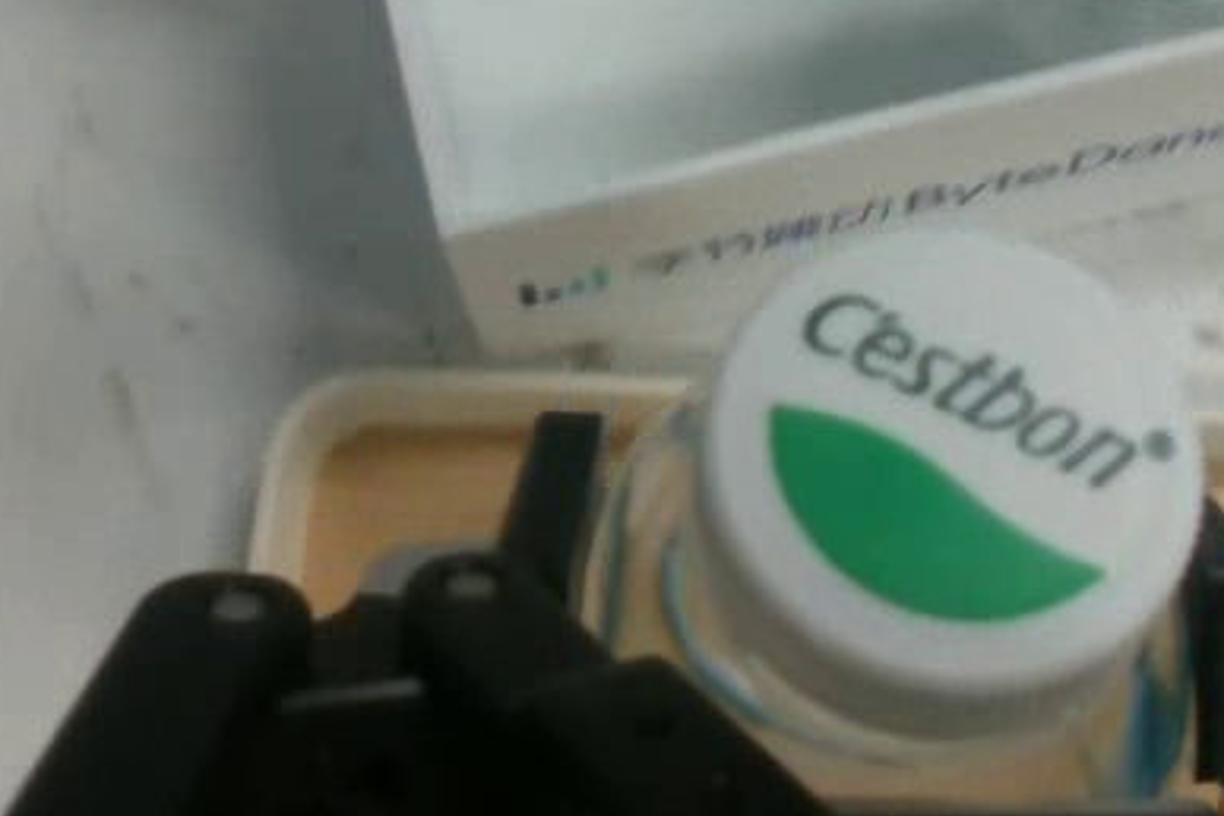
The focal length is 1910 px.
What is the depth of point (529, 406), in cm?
39.4
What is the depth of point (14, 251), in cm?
42.9
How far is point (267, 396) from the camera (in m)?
0.41
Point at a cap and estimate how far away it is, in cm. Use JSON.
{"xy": [956, 466], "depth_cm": 13.6}
